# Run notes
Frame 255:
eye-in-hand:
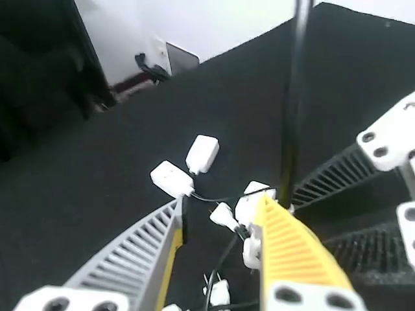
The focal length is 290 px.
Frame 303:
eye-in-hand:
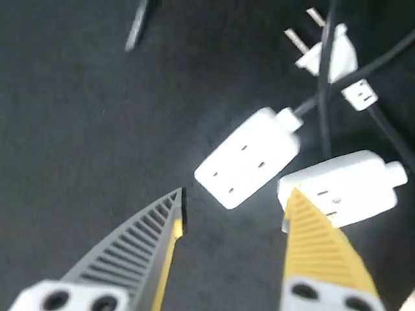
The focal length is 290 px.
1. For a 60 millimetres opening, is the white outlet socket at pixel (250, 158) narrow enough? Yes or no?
Yes.
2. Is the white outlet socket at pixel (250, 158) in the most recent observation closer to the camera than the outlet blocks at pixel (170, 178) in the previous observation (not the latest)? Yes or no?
Yes.
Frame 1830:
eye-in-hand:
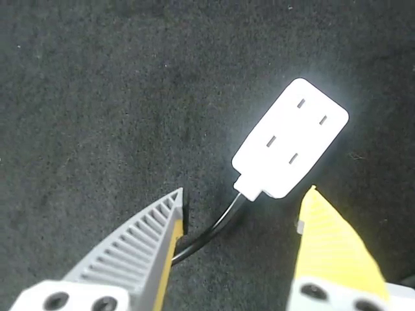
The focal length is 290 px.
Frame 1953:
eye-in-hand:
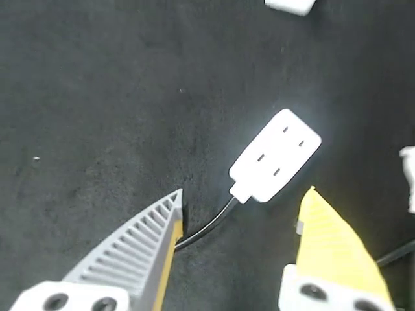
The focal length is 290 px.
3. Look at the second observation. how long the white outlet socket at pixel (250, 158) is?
59 millimetres.
